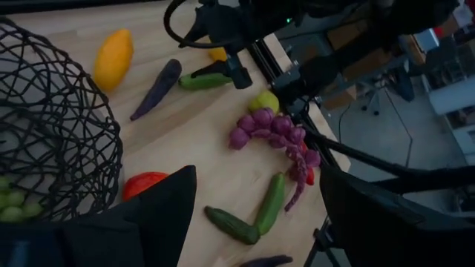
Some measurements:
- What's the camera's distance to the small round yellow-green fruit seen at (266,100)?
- 603 millimeters
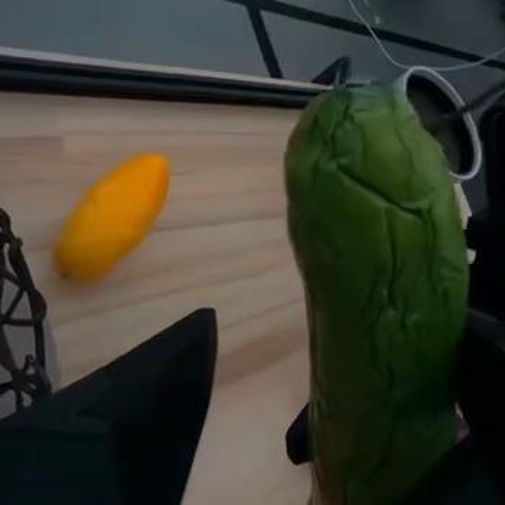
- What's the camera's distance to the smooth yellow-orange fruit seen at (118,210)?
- 329 millimeters
